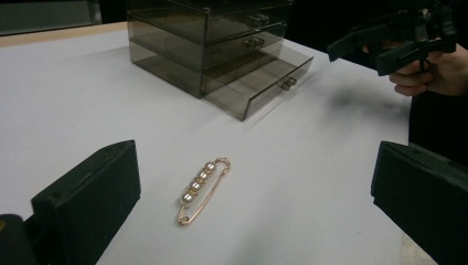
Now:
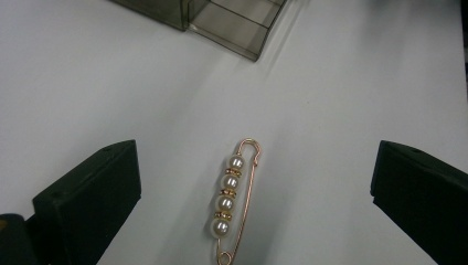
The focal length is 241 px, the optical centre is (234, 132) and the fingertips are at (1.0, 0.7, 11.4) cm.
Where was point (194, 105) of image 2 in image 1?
[192, 135]
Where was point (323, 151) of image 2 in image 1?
[278, 179]
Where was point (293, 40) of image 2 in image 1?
[273, 115]
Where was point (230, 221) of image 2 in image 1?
[195, 196]
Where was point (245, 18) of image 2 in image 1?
[246, 95]
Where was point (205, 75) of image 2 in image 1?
[206, 122]
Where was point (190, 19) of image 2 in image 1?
[206, 92]
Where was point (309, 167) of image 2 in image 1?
[265, 185]
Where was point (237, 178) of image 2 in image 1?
[208, 174]
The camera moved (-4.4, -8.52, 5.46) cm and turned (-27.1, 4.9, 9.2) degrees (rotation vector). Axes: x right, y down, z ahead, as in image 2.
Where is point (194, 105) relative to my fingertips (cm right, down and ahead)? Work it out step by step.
In image 1: (192, 135)
Lens distortion: small
Corrected for the turn = (192, 135) rotated by (27.1, -4.9, -9.2) degrees = (155, 22)
Shift in y = 22 - 105 = -83 px
Pixels from centre = 22 - 132 = -110 px
Depth = (focal length * move down - pixels from centre * move ahead) / shift = (241 * (-8.52) - (-110) * 5.46) / (-83) = (-2053.32 - (-600.6)) / (-83) = -1452.72 / (-83) = 17.5 cm
Right of the camera = (x - centre x) * depth / focal length = (194 - 234) * 17.5 / 241 = -2.9 cm
Down from the camera = (y - centre y) * depth / focal length = (105 - 132) * 17.5 / 241 = -2.0 cm
Offset = (right, down, depth) - fingertips = (-2.9, -2.0, 17.5) - (1.0, 0.7, 11.4) = (-3.9, -2.7, 6.1) cm
Between the fingers? no
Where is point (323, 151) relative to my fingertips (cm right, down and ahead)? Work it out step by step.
In image 1: (278, 179)
Lens distortion: small
Corrected for the turn = (278, 179) rotated by (27.1, -4.9, -9.2) degrees = (255, 57)
Shift in y = 57 - 151 = -94 px
Pixels from centre = 57 - 132 = -75 px
Depth = (focal length * move down - pixels from centre * move ahead) / shift = (241 * (-8.52) - (-75) * 5.46) / (-94) = (-2053.32 - (-409.5)) / (-94) = -1643.82 / (-94) = 17.5 cm
Right of the camera = (x - centre x) * depth / focal length = (323 - 234) * 17.5 / 241 = 6.5 cm
Down from the camera = (y - centre y) * depth / focal length = (151 - 132) * 17.5 / 241 = 1.4 cm
Offset = (right, down, depth) - fingertips = (6.5, 1.4, 17.5) - (1.0, 0.7, 11.4) = (5.5, 0.7, 6.1) cm
Between the fingers? no
